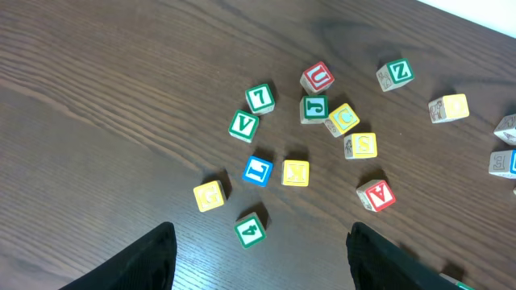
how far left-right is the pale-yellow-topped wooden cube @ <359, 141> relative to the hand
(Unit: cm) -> 12.2 cm right
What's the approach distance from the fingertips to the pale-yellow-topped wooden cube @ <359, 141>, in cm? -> 22.0 cm
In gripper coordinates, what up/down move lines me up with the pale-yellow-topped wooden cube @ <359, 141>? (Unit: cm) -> 6.5 cm down
